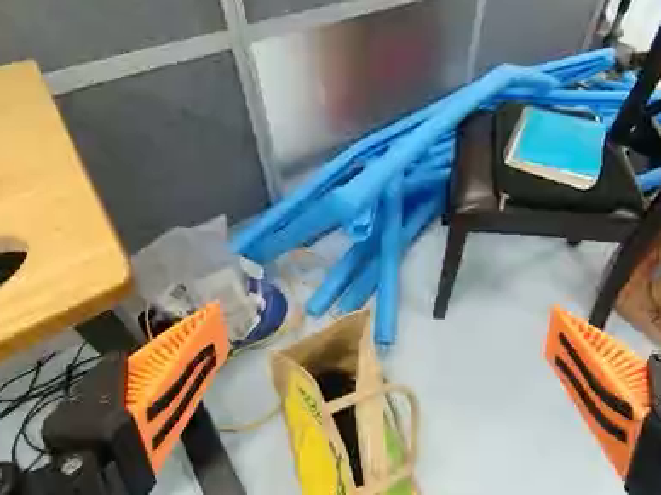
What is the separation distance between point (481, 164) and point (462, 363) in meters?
0.519

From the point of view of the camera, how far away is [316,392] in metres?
0.723

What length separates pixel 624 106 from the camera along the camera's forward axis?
35.63 inches

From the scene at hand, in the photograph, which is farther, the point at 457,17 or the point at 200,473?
the point at 457,17

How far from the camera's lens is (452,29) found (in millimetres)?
1288

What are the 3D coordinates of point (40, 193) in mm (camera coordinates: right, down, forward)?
(-312, -60, 481)

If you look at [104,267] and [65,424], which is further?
[104,267]

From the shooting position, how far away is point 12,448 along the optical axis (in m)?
1.038

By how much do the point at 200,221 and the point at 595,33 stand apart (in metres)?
1.972

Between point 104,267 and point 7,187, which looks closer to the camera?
point 104,267

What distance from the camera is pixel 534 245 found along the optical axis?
1.291 meters

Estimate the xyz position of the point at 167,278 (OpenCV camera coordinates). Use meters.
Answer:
(-0.375, 0.069, 1.014)

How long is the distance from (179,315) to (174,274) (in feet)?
0.413

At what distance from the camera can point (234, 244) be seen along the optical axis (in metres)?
1.165

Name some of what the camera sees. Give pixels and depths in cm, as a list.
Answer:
- soft-sided shopping bag (322, 465): 77.1 cm
- rectangular wooden tabletop (29, 148): 54.4 cm

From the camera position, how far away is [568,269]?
1.208m

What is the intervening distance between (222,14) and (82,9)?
0.876ft

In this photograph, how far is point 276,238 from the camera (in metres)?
1.229
